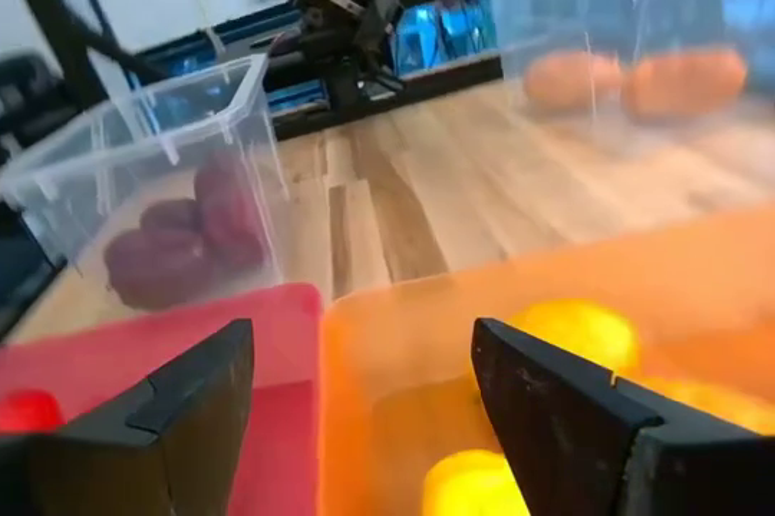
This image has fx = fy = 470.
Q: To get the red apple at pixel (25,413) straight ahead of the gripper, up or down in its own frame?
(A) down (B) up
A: A
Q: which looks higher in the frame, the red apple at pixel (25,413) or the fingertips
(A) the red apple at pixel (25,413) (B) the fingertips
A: B
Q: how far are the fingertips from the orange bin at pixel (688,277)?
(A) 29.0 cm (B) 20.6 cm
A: B
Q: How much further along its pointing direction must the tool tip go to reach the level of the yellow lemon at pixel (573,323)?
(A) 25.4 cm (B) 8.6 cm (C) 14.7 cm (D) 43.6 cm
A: B
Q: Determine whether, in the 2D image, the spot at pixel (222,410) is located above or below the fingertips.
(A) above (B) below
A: B
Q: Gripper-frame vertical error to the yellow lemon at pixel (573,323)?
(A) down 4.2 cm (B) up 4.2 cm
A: A
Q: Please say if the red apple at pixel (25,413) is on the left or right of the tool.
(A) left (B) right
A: A
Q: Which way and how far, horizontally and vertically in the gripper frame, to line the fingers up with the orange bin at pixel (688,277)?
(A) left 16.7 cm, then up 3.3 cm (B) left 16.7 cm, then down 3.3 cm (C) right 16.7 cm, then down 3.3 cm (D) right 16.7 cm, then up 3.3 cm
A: C
